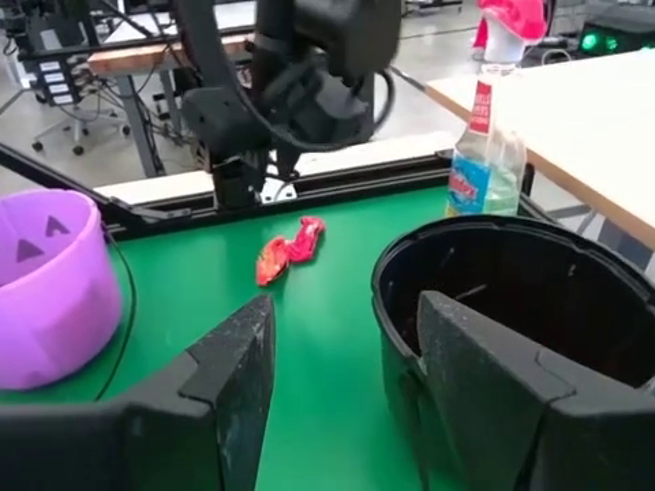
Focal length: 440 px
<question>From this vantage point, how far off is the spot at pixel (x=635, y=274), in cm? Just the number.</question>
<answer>30.0</answer>
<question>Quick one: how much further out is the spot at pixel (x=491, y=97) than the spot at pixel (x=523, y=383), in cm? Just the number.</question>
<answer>36.4</answer>
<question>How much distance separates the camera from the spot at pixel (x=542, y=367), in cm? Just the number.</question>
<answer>7.0</answer>
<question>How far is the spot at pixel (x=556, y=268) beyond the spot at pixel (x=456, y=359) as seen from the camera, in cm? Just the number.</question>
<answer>26.5</answer>
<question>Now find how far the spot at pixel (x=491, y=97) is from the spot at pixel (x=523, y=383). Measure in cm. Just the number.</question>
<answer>41.8</answer>
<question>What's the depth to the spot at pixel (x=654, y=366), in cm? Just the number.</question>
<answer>26.0</answer>
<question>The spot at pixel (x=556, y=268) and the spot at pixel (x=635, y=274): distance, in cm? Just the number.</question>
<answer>5.6</answer>
